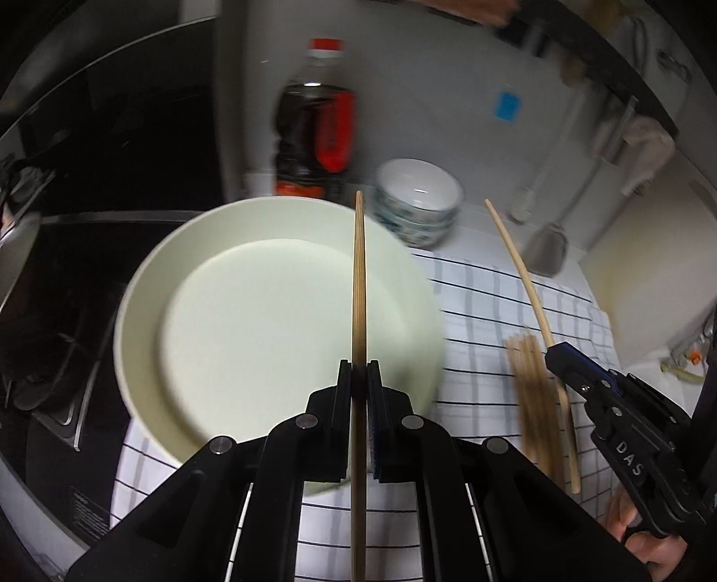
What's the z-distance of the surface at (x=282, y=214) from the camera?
Around 299 mm

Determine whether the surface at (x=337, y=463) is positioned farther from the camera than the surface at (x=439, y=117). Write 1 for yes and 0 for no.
0

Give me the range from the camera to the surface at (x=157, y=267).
Around 222 mm

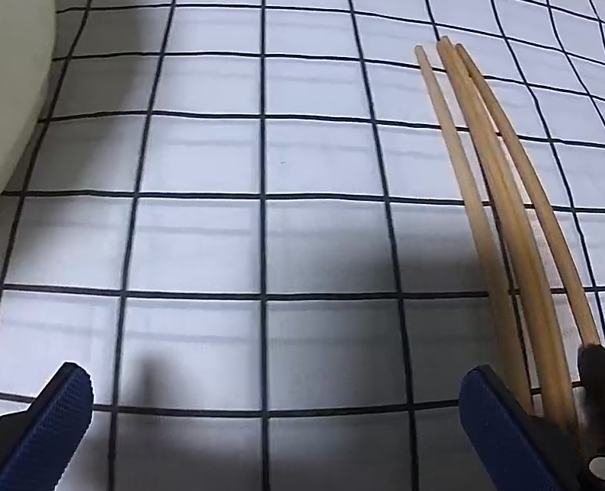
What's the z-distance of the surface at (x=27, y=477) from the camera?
Around 70 mm

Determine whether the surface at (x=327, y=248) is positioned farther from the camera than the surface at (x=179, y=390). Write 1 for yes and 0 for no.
1

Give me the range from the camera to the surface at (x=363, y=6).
Around 230 mm

